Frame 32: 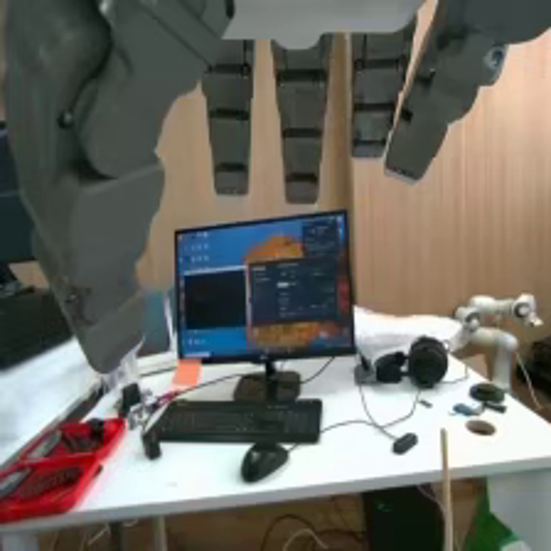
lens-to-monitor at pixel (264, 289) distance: 1.0m.
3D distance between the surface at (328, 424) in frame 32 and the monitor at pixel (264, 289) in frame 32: 0.4m.
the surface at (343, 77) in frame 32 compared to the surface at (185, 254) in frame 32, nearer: The surface at (185, 254) in frame 32.
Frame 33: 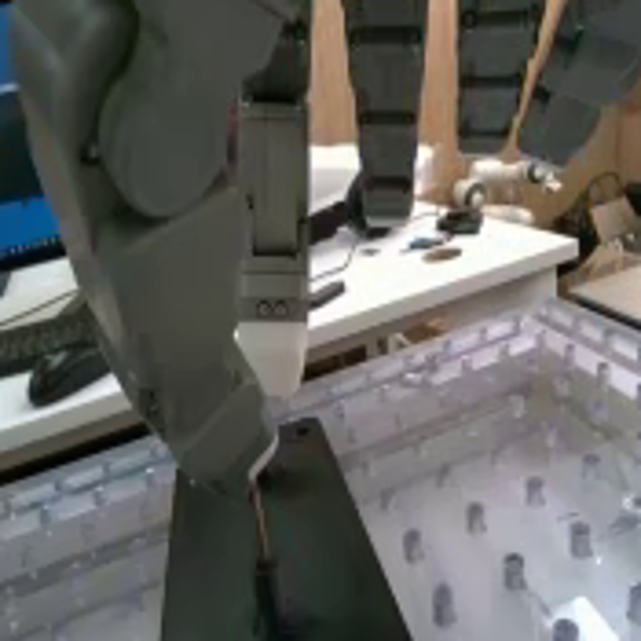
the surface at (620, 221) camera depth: 2.3m.
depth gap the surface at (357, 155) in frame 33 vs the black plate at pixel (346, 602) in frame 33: 0.9m.
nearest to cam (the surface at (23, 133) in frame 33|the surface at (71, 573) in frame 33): The surface at (71, 573) in frame 33.
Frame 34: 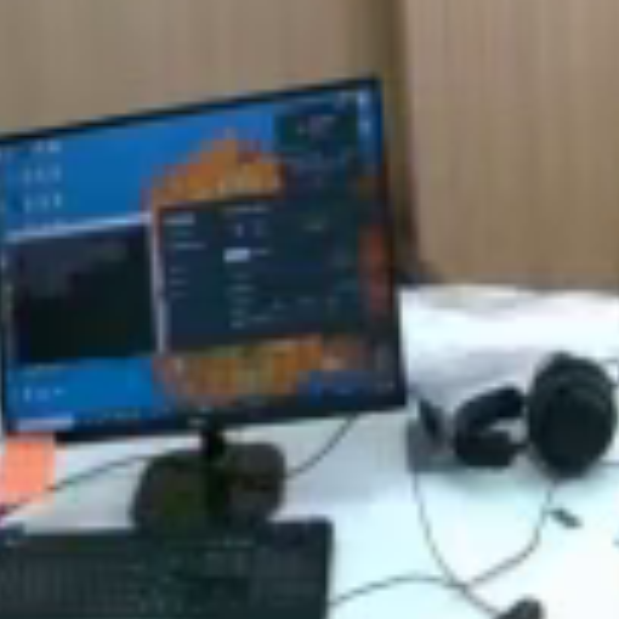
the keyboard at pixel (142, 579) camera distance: 1.0m.
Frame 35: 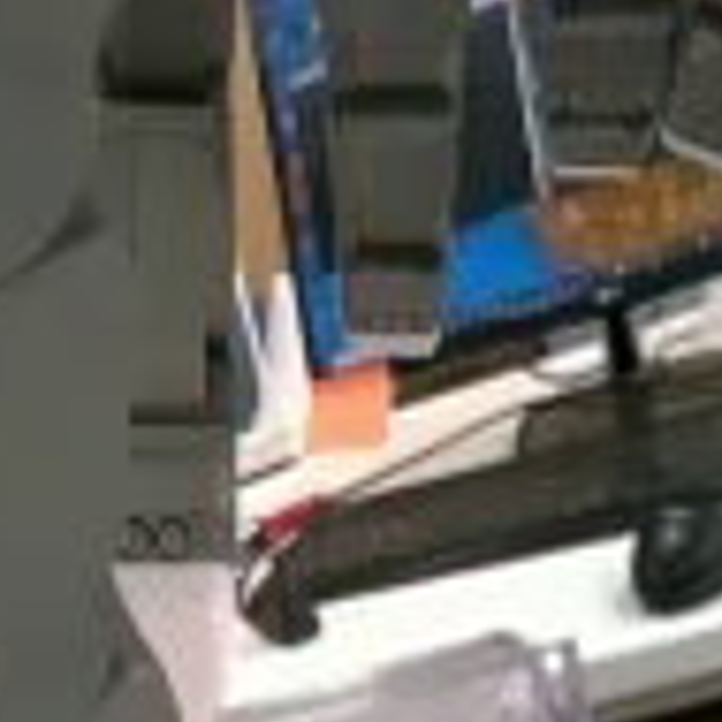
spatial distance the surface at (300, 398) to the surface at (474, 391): 0.2m.
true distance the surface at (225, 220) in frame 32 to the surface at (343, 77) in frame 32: 1.2m.
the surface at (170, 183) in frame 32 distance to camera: 2.6m.
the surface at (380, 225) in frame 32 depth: 2.5m.
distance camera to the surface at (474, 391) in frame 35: 1.2m.
